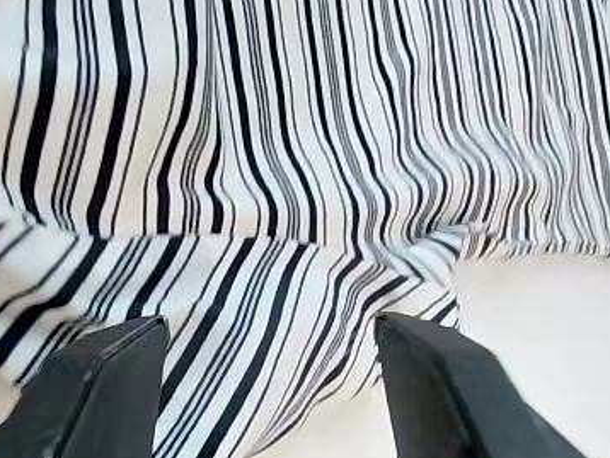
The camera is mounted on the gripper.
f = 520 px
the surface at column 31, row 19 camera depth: 13.4 cm
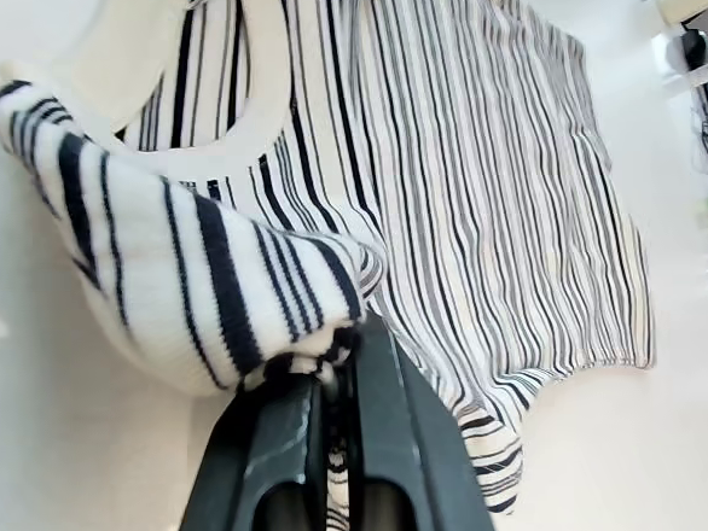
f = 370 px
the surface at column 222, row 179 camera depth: 11.8 cm
